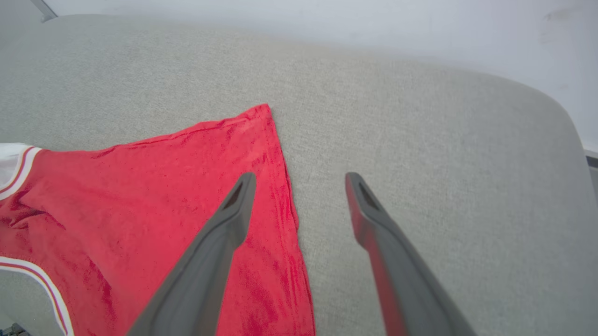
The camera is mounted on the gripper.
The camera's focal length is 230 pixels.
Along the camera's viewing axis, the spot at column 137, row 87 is 337 mm out.
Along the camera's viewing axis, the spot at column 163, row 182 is 257 mm out.
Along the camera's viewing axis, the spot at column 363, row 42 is 528 mm out.
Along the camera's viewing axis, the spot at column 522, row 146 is 267 mm out.
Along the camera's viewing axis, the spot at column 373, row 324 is 196 mm out.
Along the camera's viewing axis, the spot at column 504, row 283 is 201 mm out.
